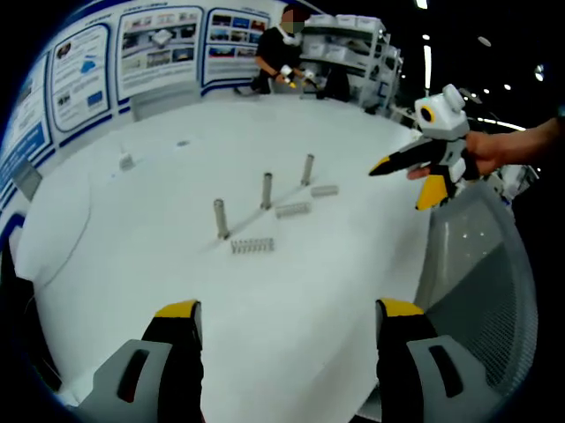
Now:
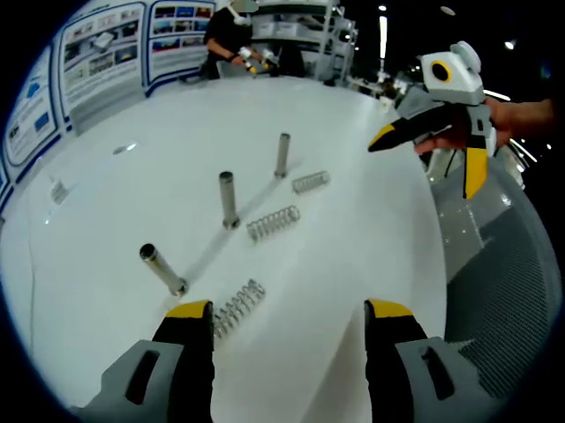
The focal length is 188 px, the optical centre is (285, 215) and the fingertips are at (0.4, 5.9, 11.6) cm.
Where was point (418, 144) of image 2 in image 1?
[410, 172]
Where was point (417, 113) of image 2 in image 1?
[409, 147]
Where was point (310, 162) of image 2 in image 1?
[328, 178]
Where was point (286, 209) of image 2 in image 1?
[303, 203]
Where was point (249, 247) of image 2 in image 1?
[275, 221]
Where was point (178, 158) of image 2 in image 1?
[232, 158]
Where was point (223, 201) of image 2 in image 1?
[263, 191]
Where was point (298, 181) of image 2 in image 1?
[315, 189]
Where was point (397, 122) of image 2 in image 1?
[393, 155]
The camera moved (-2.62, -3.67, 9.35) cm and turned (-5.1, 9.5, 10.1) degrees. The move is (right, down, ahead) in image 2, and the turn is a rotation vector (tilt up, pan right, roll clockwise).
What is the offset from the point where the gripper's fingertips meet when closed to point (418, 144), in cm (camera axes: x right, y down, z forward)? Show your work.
In image 1: (410, 172)
Lens distortion: too large to triangulate
Depth ≈ 19.2 cm
Right of the camera ≈ 17.7 cm
Down from the camera ≈ -9.5 cm
Offset = (right, down, depth) − fingertips = (17.7, -9.5, 19.2) − (0.4, 5.9, 11.6) = (17.3, -15.4, 7.6) cm
Would closing now pinch that exact spot? no
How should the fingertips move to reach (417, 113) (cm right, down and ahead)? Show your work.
In image 1: (409, 147)
Lens distortion: too large to triangulate
Depth ≈ 16.4 cm
Right of the camera ≈ 16.3 cm
Down from the camera ≈ -12.7 cm
Offset = (right, down, depth) − fingertips = (16.3, -12.7, 16.4) − (0.4, 5.9, 11.6) = (15.9, -18.6, 4.8) cm
Would closing now pinch that exact spot? no
